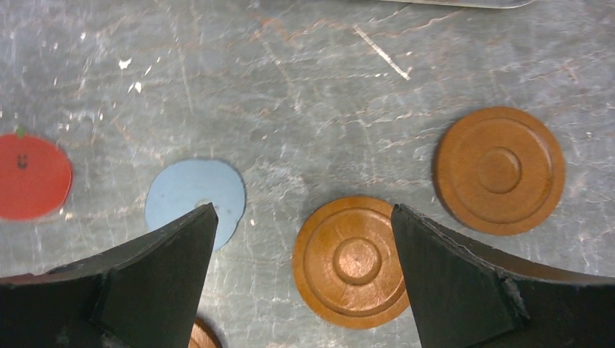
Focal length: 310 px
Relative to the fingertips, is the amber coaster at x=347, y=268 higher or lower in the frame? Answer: lower
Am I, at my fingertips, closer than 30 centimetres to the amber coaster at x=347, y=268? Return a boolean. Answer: true
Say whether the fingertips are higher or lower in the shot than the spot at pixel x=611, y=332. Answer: higher
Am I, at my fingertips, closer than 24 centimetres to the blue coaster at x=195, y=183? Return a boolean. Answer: true
